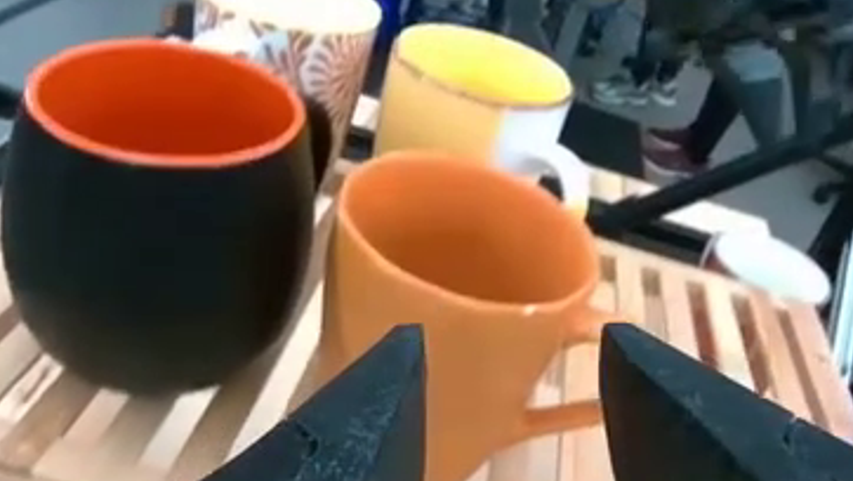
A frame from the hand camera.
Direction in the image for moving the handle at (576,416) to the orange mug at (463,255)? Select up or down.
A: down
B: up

B

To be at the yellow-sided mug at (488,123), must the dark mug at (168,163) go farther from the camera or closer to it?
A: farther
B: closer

A

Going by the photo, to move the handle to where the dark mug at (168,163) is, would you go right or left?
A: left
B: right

A

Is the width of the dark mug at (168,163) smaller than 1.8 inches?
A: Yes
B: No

B

